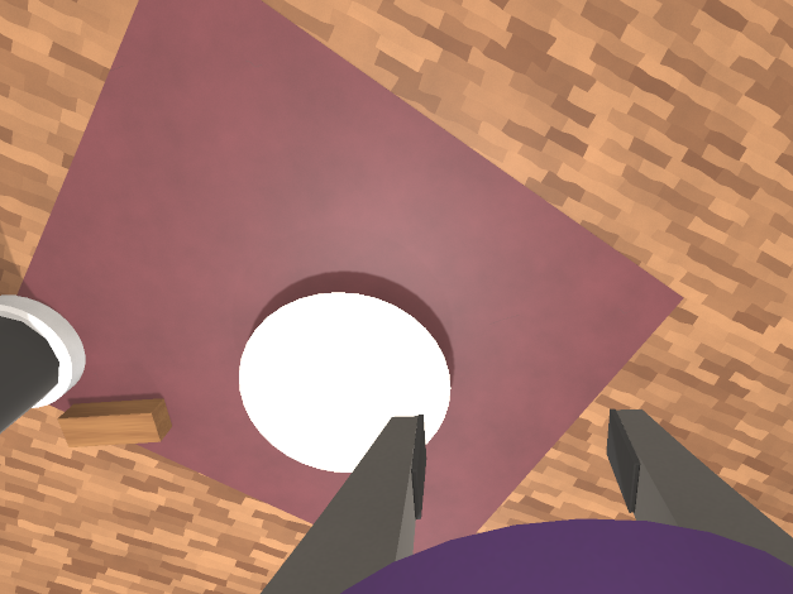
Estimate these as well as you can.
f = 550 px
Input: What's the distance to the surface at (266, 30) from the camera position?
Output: 35 cm.
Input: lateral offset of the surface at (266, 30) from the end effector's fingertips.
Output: Left: 14 cm.
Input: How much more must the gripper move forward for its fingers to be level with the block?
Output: 27 cm.
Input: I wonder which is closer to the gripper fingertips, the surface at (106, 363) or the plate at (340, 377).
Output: The plate.
